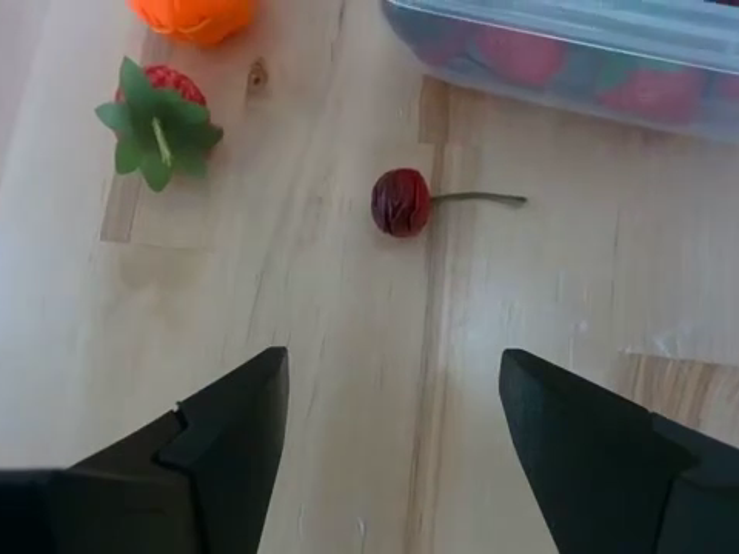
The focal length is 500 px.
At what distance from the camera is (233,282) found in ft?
0.556

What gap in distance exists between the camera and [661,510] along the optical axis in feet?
0.198

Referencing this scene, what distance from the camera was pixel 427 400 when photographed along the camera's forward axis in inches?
6.25

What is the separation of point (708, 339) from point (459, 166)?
0.315 ft

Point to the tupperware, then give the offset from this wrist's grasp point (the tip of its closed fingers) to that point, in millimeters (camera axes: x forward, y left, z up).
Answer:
(624, 63), offset (20, -59, 75)

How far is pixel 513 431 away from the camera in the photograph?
0.327 ft

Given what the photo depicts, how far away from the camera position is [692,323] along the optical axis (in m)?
0.160

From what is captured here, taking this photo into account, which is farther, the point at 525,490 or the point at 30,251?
the point at 30,251

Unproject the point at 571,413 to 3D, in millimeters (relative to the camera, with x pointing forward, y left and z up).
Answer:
(78, -31, -21)

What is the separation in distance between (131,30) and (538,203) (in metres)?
0.168

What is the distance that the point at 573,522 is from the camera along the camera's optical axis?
0.260 ft

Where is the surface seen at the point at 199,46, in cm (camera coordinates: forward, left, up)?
(18.9, 6.6, 8.8)

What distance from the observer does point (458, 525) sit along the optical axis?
151mm

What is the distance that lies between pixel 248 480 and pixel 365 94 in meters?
0.145

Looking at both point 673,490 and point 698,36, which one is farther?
point 698,36

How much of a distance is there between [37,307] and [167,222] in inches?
2.15

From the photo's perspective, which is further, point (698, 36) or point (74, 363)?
point (74, 363)

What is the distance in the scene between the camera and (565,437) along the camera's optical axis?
8.1 cm

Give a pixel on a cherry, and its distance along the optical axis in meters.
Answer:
(401,202), 0.157 meters
